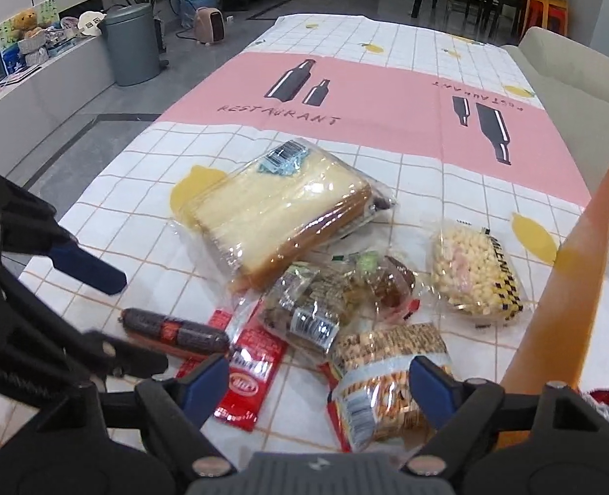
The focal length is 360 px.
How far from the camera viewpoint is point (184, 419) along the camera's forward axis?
0.07 metres

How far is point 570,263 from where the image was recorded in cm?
21.8

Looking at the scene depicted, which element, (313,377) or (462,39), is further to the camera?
(462,39)

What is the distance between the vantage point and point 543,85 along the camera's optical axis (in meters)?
0.63

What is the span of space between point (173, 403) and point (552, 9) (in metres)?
2.95

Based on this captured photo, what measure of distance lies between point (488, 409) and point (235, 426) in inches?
6.67

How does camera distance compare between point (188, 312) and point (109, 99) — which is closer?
point (188, 312)

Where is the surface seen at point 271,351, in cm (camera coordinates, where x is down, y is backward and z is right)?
(6.6, -22.6, -2.2)

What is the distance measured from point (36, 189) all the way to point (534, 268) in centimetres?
139.6

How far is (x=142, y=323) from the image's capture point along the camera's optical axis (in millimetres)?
222

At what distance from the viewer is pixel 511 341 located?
237mm

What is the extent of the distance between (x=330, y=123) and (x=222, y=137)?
131 mm

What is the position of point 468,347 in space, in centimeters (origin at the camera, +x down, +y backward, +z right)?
(7.0, -23.5, 11.7)

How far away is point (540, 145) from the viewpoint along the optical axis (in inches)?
17.06

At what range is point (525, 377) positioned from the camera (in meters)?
0.17

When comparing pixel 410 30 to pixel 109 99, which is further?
pixel 109 99

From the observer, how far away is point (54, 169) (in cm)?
110.1

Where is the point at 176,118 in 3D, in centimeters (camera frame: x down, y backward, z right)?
(-17.7, -45.4, -17.4)

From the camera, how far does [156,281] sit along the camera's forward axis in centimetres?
27.3

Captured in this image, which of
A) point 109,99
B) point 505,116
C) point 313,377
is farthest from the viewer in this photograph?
point 109,99

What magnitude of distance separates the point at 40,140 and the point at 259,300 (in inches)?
63.48

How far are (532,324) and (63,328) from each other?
0.964ft

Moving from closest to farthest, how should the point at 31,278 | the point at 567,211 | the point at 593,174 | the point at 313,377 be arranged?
the point at 313,377, the point at 31,278, the point at 567,211, the point at 593,174
